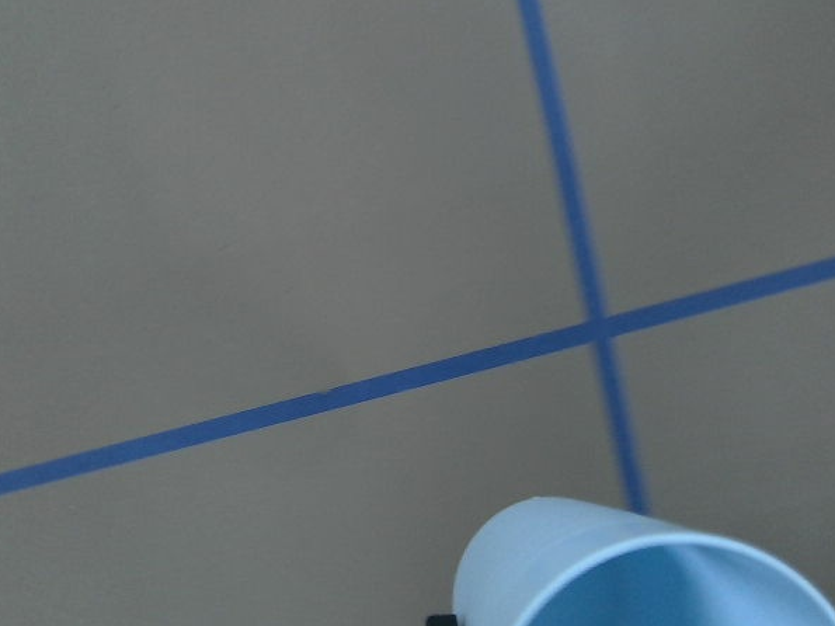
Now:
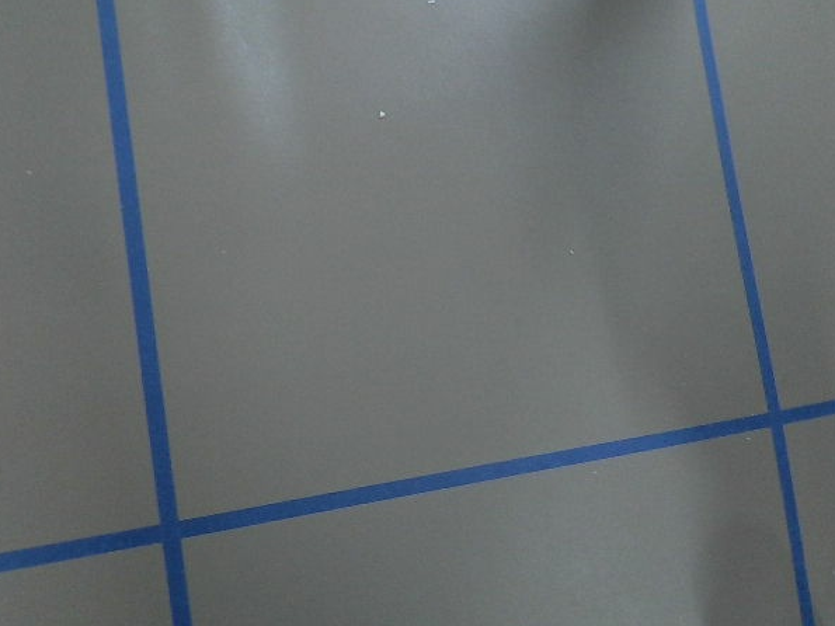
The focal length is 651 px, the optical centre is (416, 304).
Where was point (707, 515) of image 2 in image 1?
out of view
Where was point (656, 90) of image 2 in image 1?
out of view
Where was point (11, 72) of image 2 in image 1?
out of view
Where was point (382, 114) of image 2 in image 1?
out of view
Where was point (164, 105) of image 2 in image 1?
out of view
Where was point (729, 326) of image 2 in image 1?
out of view
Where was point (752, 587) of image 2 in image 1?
out of view
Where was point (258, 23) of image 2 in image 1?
out of view
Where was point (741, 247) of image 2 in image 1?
out of view
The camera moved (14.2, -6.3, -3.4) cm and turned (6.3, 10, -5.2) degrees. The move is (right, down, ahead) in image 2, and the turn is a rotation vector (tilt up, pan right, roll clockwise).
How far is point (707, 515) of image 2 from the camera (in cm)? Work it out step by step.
Same point in image 1: out of view, so can't triangulate
Estimated depth ≈ 43.9 cm
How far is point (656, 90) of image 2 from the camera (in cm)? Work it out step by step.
Same point in image 1: out of view, so can't triangulate
Estimated depth ≈ 45.5 cm
